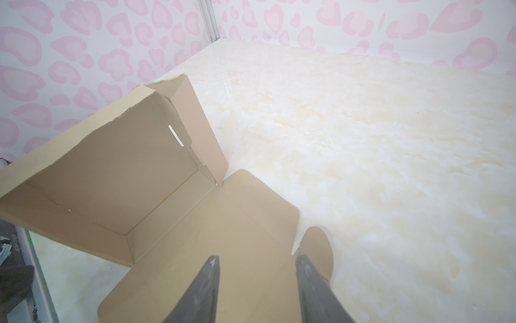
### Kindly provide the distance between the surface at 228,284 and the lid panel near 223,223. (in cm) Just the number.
7.0

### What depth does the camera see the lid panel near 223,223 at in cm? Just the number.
25.8

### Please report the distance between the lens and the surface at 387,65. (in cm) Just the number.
42.2

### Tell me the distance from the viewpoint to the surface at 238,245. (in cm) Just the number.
23.7

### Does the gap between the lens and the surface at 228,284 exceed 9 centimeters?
yes

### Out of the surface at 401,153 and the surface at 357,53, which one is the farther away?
surface at 357,53

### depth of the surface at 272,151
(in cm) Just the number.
32.2

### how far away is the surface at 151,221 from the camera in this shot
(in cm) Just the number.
27.9

